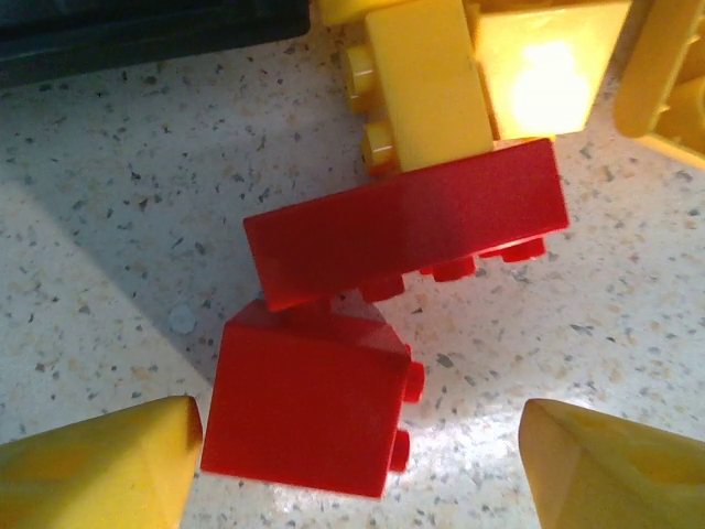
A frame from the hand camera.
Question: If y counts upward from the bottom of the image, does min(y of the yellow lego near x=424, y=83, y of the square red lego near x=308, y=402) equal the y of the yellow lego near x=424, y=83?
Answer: No.

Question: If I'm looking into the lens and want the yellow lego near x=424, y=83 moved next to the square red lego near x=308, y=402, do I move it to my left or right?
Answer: Right.

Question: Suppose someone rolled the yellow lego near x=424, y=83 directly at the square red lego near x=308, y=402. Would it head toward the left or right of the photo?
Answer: Left.

